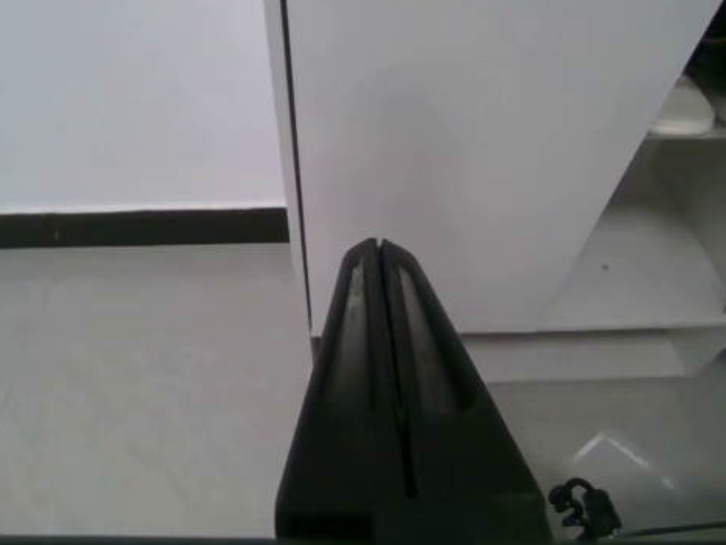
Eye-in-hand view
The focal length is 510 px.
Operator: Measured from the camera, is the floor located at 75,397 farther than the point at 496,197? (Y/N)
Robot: Y
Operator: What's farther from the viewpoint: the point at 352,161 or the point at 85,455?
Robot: The point at 85,455
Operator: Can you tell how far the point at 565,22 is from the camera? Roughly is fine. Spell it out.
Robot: Two hundred seventy-eight millimetres
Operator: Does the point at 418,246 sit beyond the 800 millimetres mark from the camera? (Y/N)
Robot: N
